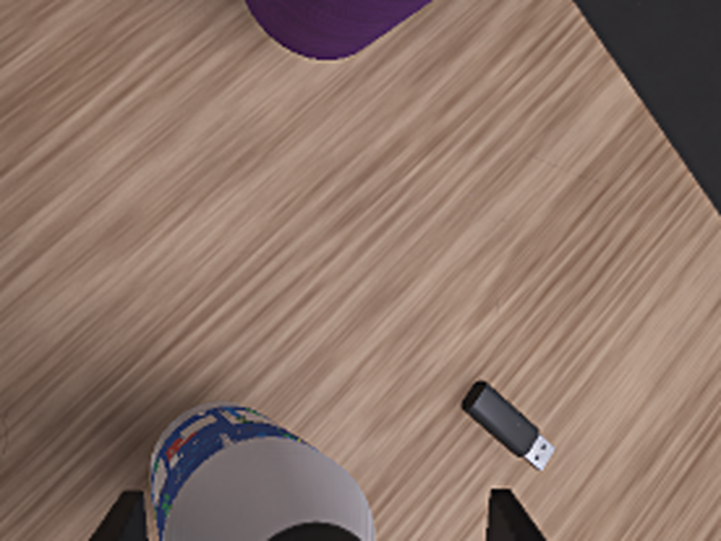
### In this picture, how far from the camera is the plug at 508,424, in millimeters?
I'd say 242 millimeters.

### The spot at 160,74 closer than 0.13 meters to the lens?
no

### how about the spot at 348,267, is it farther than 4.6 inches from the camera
yes

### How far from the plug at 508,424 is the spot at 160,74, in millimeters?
My estimate is 192 millimeters.

